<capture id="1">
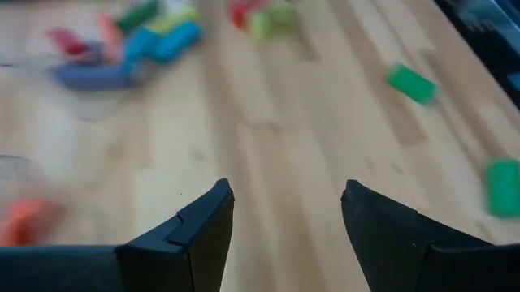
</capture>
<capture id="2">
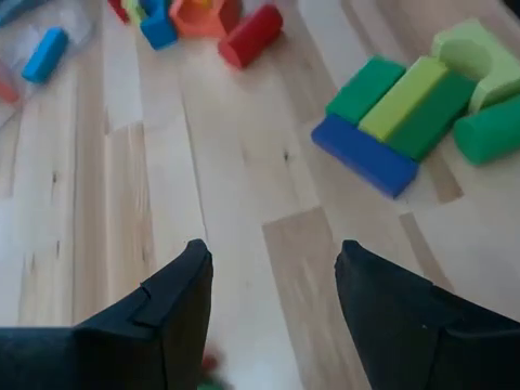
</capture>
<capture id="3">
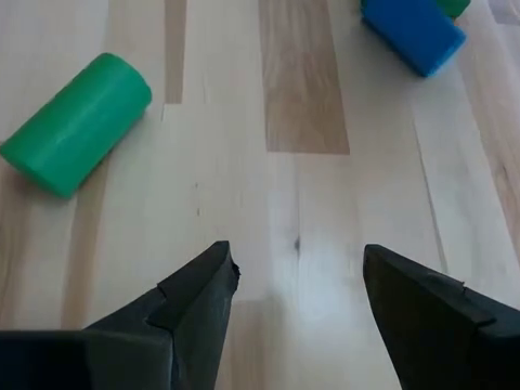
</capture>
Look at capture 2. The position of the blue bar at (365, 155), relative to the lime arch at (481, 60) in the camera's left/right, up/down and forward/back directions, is 7.7 cm left, 6.4 cm down and 0.5 cm forward.
